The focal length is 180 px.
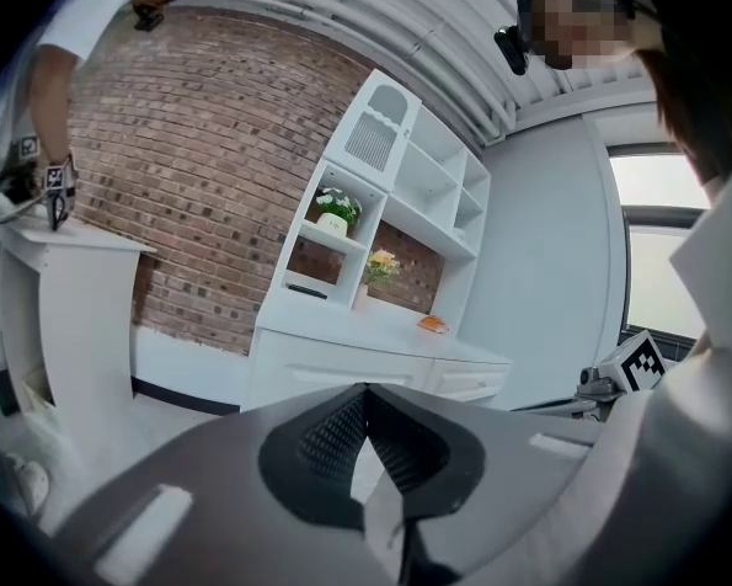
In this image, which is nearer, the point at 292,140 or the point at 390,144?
the point at 390,144

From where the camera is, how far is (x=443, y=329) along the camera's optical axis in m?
1.045

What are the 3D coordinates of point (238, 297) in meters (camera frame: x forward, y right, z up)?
(0.778, -0.604, -0.020)

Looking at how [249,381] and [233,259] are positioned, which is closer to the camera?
[249,381]

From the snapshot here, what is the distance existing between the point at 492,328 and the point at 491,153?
173.2 centimetres

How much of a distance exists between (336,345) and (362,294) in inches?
22.03

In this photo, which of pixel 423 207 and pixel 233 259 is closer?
pixel 233 259

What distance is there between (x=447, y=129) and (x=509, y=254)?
0.934 m

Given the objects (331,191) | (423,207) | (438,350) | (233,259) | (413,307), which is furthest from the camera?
(413,307)

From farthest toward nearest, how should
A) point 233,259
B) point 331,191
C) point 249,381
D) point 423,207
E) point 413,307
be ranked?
point 413,307, point 423,207, point 233,259, point 331,191, point 249,381

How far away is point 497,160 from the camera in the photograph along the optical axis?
134.0 cm

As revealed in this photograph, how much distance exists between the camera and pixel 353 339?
1.076ft

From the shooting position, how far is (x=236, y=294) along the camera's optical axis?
30.48 inches

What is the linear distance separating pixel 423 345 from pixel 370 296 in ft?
2.046

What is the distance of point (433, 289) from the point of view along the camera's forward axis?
1.342 meters

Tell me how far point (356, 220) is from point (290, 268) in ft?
1.281

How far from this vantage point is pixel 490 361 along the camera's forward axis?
58.0cm

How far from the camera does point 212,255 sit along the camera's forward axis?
0.697 metres

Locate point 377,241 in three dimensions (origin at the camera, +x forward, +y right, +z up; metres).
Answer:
(1.064, 0.065, 0.300)

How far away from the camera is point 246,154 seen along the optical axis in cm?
68.4

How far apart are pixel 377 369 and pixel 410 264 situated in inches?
37.71

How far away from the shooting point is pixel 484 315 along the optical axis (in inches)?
47.36

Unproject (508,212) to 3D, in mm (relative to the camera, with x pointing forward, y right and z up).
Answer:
(1197, 1133, 644)
